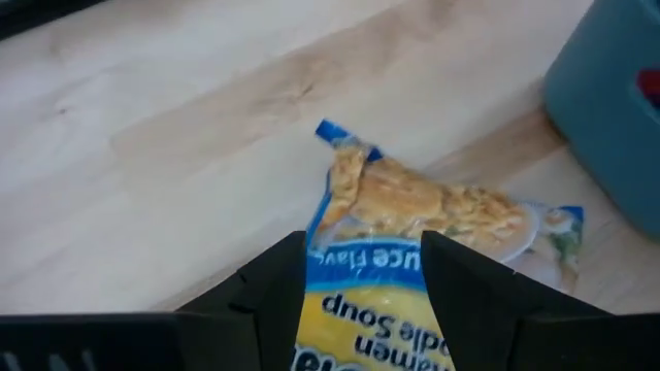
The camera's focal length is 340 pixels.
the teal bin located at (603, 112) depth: 15.1 cm
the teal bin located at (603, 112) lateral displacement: right 11.3 cm
